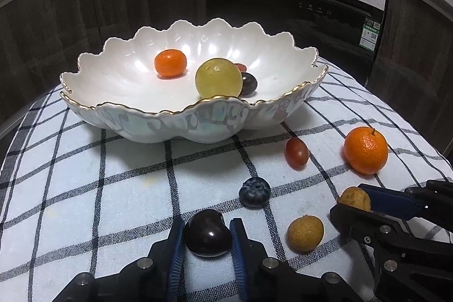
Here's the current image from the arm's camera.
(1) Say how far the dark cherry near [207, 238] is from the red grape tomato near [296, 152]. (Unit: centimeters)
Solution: around 10.0 centimeters
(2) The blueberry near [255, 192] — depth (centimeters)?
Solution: around 13.2 centimeters
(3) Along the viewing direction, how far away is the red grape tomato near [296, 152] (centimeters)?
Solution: around 15.3 centimeters
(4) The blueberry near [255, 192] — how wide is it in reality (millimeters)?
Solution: around 22 millimeters
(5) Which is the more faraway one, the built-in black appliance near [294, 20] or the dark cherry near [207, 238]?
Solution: the built-in black appliance
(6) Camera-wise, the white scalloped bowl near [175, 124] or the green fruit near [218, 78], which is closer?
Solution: the white scalloped bowl
